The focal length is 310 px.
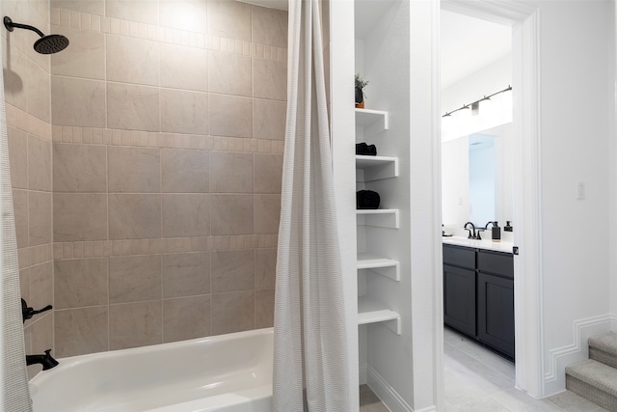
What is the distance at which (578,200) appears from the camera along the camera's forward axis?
204 centimetres

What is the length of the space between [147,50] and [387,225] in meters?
1.77

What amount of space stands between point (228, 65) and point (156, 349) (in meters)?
1.85

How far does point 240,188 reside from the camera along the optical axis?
2.07m

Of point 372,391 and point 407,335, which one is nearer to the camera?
point 407,335

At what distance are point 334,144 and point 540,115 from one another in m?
1.41

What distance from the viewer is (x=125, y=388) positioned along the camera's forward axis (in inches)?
69.1

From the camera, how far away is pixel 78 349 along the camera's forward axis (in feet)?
5.68

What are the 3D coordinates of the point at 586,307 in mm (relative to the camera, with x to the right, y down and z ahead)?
(1881, 685, 2064)

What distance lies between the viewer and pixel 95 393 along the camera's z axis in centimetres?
169

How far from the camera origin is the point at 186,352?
74.2 inches

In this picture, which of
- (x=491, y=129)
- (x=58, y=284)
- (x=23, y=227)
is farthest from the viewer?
(x=491, y=129)

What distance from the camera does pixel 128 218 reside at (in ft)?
5.98

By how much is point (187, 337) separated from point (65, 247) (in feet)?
2.88

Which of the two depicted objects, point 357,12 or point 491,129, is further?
point 491,129

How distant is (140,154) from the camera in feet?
6.03

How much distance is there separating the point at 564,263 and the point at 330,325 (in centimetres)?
169

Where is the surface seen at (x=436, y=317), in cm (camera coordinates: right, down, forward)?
(67, 58, 159)

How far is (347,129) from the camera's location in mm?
1509

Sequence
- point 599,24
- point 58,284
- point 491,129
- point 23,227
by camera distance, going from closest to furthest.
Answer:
point 23,227, point 58,284, point 599,24, point 491,129

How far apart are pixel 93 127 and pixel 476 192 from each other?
335 cm

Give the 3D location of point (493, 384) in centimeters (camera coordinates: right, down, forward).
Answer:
(123, 118, 203)

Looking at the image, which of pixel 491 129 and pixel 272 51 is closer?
pixel 272 51
